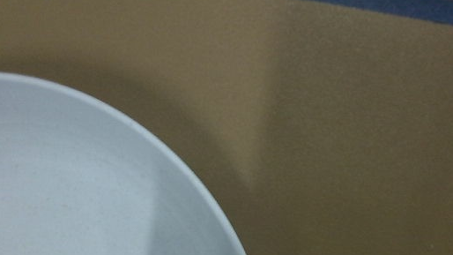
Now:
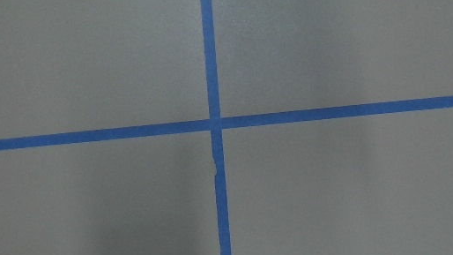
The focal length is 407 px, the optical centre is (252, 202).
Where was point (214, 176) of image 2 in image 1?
out of view
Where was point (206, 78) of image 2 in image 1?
out of view
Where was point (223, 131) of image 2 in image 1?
out of view
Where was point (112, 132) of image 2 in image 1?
out of view
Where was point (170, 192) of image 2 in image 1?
[401, 149]
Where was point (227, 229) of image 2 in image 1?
out of view
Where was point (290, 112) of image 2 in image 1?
out of view
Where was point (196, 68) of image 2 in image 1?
out of view
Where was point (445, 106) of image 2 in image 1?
out of view
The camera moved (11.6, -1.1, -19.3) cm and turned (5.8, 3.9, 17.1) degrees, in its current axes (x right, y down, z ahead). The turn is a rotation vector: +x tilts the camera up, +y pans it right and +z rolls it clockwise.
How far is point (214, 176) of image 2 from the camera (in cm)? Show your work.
Match in image 1: out of view, so can't triangulate
Depth by eye: about 36.5 cm
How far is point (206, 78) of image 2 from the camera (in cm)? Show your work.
Match in image 1: out of view, so can't triangulate
Depth by eye: about 36.8 cm
